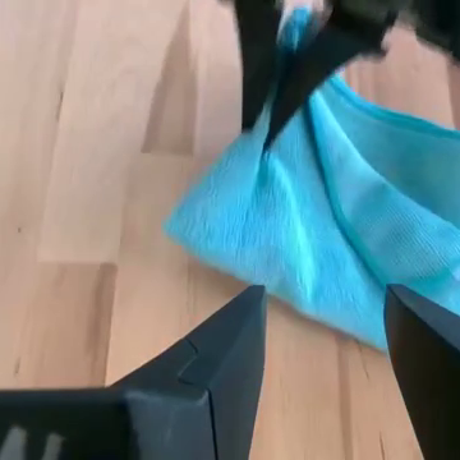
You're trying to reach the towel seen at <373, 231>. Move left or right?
Pretty sure it's right.
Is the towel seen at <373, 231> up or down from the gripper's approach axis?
The gripper should go down.
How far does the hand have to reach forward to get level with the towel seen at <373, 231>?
Still 135 millimetres.
